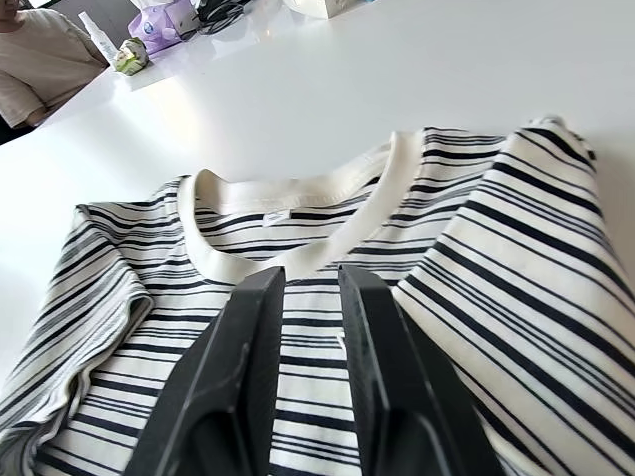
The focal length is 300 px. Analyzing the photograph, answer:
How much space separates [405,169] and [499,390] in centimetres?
10.9

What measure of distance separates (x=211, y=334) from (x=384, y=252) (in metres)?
0.095

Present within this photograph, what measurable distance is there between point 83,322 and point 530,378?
0.717 feet

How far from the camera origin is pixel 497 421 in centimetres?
8.8

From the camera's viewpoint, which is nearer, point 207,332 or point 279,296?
point 207,332

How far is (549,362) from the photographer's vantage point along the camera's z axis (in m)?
0.094

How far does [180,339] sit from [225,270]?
0.134 feet

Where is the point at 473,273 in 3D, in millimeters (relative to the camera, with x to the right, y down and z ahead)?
(61, 14, 119)

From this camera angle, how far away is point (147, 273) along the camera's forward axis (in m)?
0.190

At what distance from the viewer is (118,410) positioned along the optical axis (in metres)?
0.135

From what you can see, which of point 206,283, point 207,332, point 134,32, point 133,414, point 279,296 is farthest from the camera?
point 134,32

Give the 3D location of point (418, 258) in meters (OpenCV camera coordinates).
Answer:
(0.045, 0.009, 0.134)

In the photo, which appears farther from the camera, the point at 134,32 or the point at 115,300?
the point at 134,32

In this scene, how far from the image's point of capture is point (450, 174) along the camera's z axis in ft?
0.507

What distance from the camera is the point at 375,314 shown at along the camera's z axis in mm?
70

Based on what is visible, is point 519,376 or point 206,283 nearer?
point 519,376

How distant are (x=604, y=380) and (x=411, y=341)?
7.1 cm

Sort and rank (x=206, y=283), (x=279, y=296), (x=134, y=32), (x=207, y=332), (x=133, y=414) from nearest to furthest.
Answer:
(x=207, y=332), (x=279, y=296), (x=133, y=414), (x=206, y=283), (x=134, y=32)

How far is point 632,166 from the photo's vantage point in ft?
0.436

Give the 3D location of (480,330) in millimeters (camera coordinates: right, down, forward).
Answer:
(58, 33, 106)

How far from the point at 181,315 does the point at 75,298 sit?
0.079m

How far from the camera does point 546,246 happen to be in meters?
0.116

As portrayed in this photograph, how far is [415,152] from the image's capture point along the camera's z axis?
0.165 metres
